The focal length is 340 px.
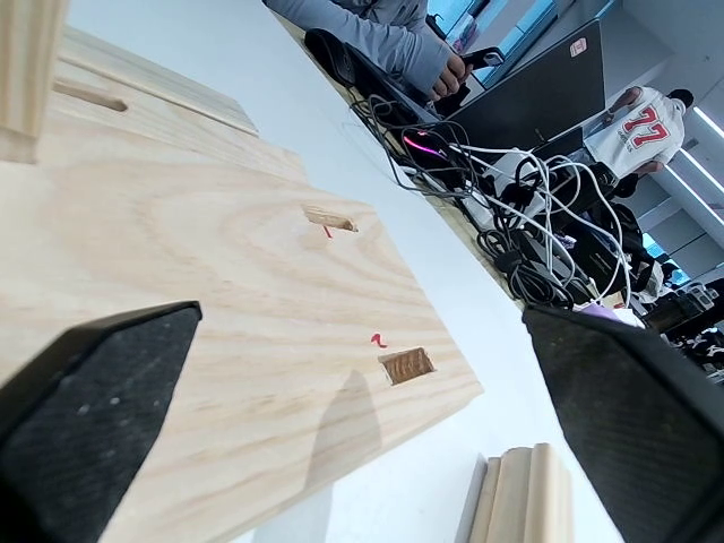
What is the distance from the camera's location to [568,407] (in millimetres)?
78

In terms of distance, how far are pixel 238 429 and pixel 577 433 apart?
8.6 cm

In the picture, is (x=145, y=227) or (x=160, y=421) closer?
(x=160, y=421)

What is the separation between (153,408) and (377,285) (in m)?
0.125

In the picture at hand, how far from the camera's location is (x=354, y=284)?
0.173 metres

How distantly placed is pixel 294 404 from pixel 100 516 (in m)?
0.057

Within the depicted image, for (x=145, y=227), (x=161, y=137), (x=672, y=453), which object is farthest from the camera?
(x=161, y=137)

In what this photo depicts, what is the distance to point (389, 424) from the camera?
13.1 cm

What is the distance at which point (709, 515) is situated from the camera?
44 millimetres

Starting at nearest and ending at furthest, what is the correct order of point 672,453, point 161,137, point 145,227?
1. point 672,453
2. point 145,227
3. point 161,137

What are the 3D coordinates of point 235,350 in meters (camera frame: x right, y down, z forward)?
(-0.041, 0.019, 0.112)

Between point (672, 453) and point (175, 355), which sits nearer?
point (672, 453)

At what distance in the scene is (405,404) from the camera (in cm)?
14.2

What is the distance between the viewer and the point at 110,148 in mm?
131

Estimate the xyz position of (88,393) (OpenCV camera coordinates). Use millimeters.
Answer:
(-45, 17, 57)

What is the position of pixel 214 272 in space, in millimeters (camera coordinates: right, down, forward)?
(-54, -7, 125)

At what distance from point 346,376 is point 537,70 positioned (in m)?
0.678

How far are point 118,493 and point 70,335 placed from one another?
0.032 metres

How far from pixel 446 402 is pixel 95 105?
0.198 metres

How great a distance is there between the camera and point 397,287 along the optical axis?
0.196 metres

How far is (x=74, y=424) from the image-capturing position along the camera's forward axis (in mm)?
54

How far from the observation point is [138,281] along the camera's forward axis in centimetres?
10.8

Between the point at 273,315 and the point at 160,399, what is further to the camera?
the point at 273,315
